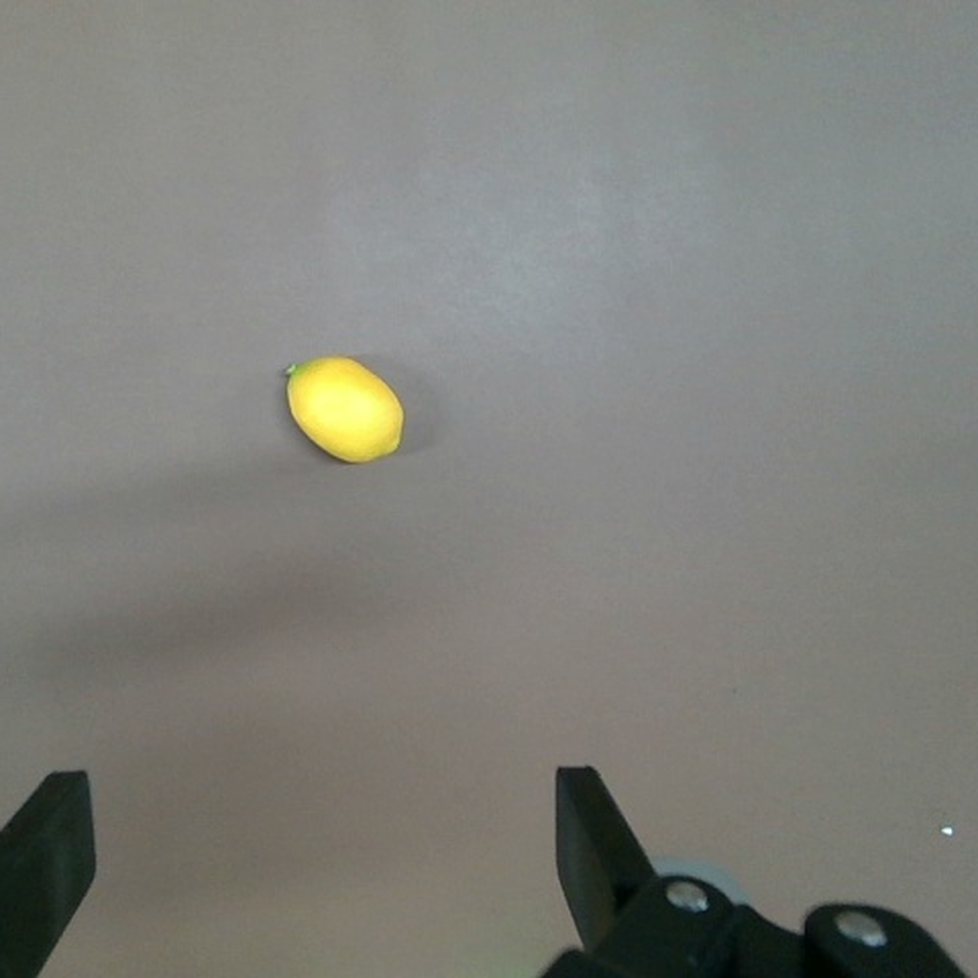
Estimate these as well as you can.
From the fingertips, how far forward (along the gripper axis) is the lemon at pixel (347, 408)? around 37.7 centimeters
